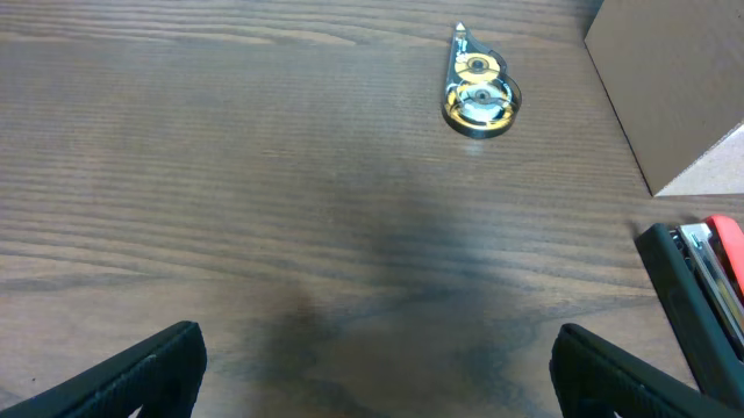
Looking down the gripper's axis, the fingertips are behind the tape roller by 6 inches.
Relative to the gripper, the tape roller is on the right.
